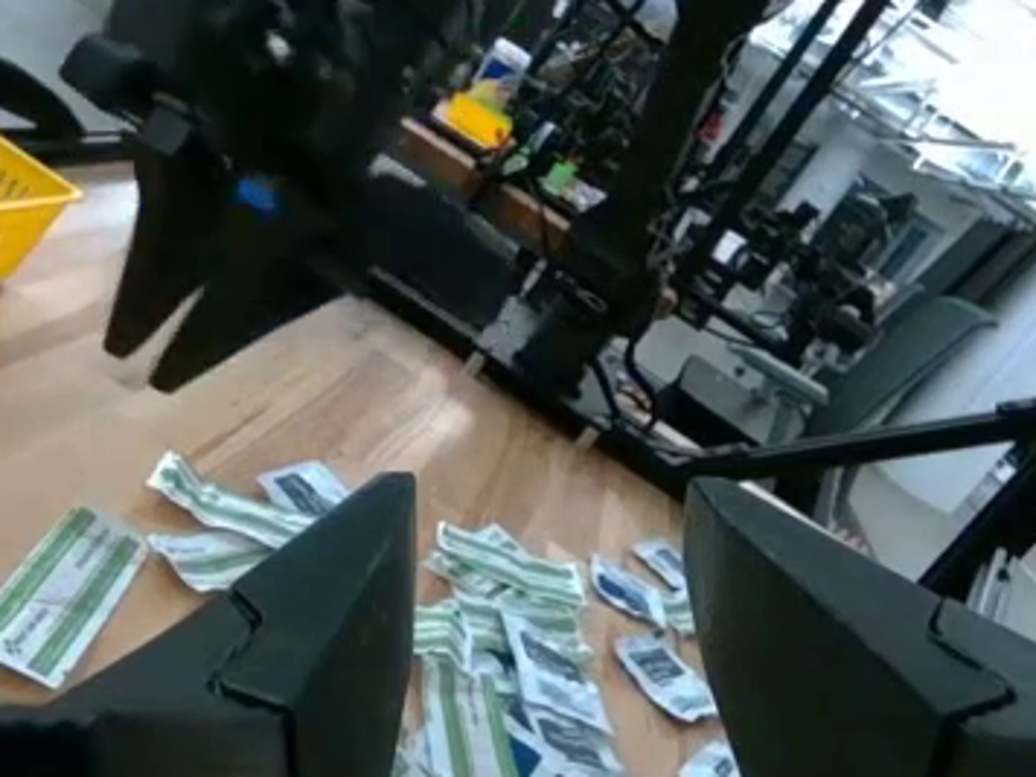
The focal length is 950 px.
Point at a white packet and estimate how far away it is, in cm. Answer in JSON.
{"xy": [670, 679], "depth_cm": 49.6}
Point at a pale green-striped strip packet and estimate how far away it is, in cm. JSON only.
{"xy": [42, 618], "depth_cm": 30.7}
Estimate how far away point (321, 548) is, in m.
0.083
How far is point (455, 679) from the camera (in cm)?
39.0
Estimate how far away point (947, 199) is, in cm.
398.7
